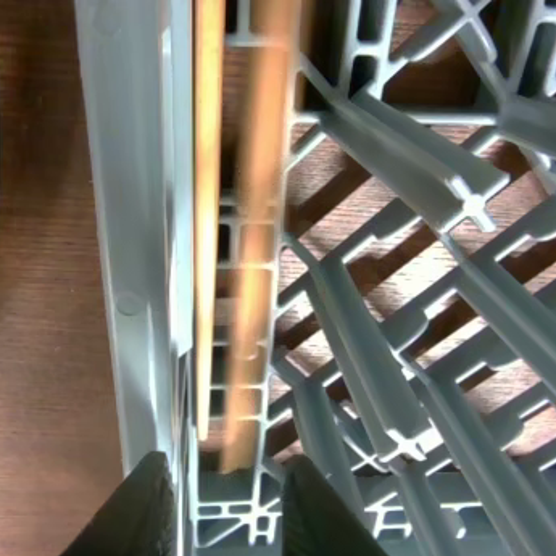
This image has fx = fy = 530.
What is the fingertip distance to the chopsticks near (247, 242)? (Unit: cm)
9.3 cm

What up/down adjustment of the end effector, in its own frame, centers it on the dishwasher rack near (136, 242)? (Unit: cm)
Up by 4.4 cm

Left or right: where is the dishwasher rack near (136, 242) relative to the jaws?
Left

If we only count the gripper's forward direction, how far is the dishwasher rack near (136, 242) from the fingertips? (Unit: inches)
0.2 in

